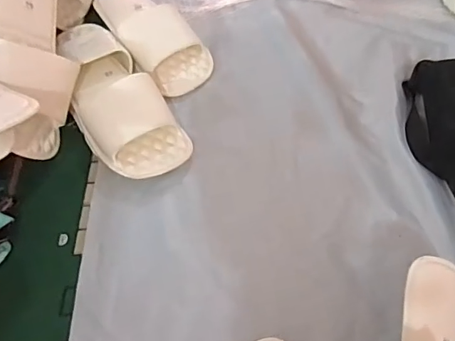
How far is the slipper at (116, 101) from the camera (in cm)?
55.1
